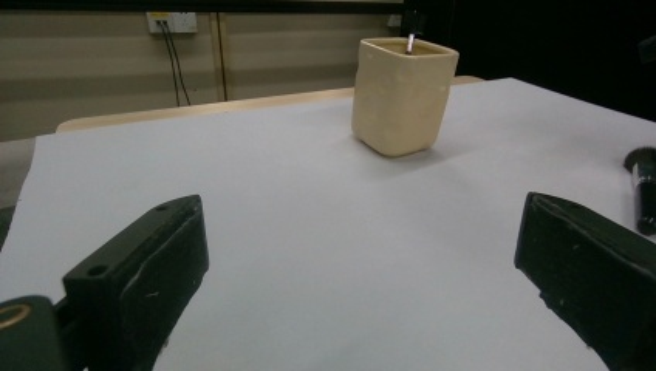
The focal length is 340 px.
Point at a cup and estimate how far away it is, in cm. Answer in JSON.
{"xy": [403, 96], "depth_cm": 32.2}
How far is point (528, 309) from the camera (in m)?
0.21
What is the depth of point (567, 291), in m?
0.08
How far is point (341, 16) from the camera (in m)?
1.59
